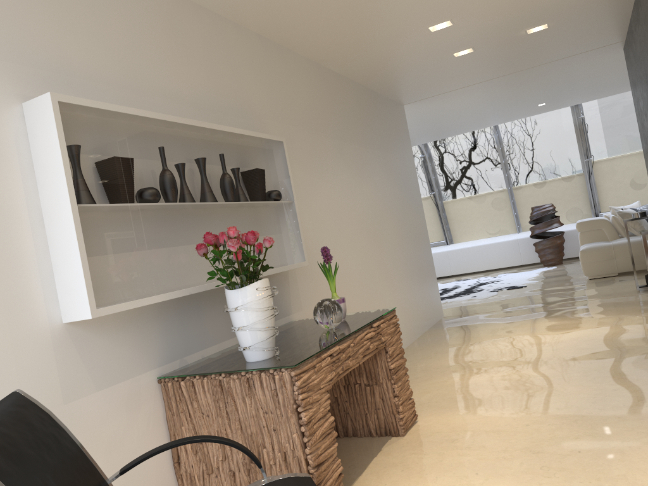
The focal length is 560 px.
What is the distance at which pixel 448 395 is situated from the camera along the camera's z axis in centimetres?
405

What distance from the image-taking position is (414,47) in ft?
17.2

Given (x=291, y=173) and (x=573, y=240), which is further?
(x=573, y=240)

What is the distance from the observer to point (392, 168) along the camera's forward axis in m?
6.63

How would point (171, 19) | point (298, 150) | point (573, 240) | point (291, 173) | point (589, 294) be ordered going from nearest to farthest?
1. point (171, 19)
2. point (291, 173)
3. point (298, 150)
4. point (589, 294)
5. point (573, 240)

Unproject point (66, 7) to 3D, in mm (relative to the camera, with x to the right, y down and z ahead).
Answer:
(-1199, -1095, 2615)

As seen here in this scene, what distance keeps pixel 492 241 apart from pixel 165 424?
34.7 feet

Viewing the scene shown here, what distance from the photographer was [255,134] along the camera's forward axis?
142 inches

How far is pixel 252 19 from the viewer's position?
398 centimetres

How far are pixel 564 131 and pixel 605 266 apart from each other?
4.24 metres

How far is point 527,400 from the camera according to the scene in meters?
3.63

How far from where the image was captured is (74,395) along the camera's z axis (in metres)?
2.30

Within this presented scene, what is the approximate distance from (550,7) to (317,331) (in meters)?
3.65

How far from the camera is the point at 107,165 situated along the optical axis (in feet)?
8.03

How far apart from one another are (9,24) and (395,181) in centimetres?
486

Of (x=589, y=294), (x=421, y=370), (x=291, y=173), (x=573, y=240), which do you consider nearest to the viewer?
(x=291, y=173)

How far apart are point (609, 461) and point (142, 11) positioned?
3.30 metres

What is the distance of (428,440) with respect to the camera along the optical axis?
3271mm

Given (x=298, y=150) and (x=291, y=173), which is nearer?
(x=291, y=173)

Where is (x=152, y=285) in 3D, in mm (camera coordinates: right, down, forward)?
(-785, 192, 2565)

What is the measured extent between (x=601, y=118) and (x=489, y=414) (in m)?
9.53

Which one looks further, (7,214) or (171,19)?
(171,19)

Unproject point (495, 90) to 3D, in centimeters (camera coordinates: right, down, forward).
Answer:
(236, -210, 771)
